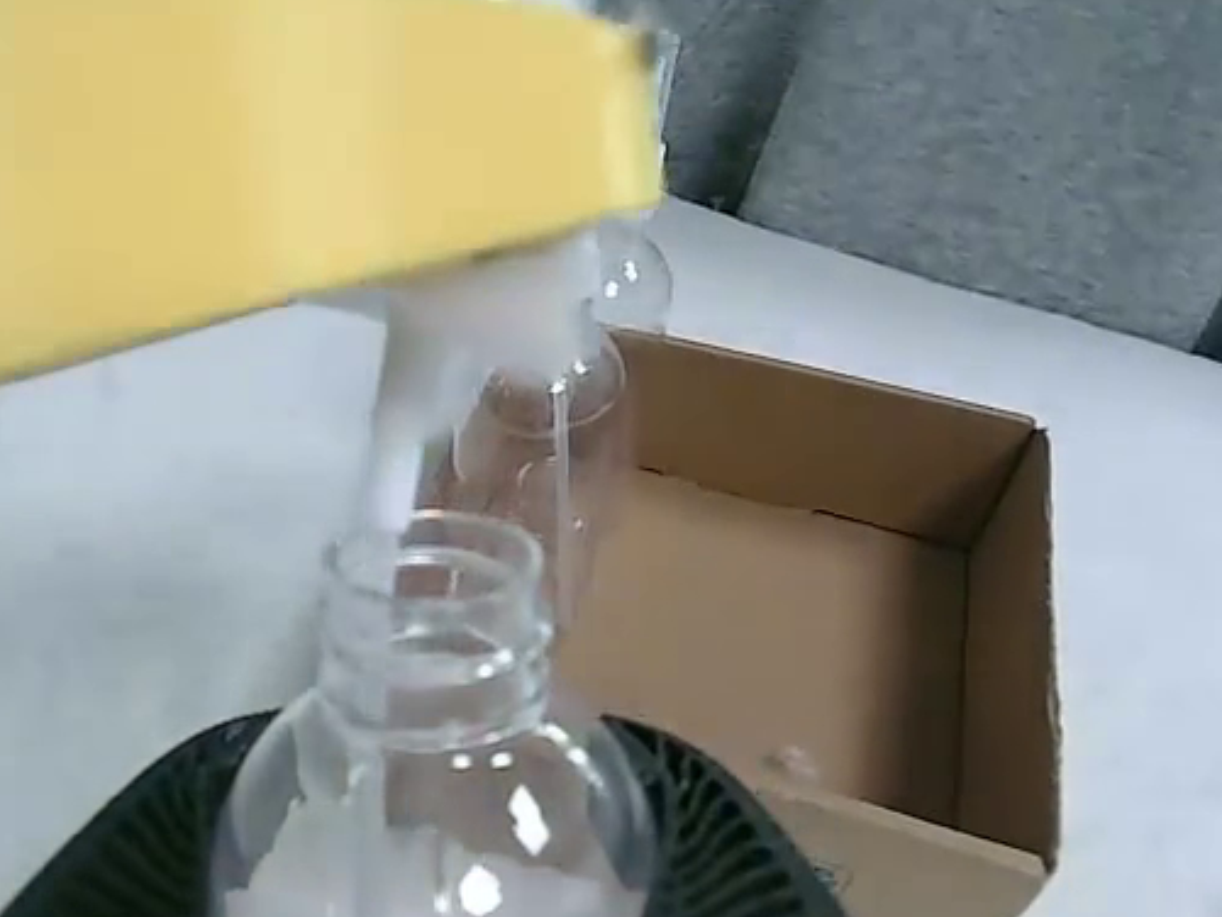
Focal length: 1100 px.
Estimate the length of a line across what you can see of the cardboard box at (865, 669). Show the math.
True span ≈ 13.1 cm
Endpoints: (582, 614), (1058, 707)
Span in pixels = sqrt((1058 - 582)^2 + (707 - 614)^2) = 485 px
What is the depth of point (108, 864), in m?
0.095
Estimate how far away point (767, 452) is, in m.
0.357
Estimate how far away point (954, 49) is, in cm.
41.4
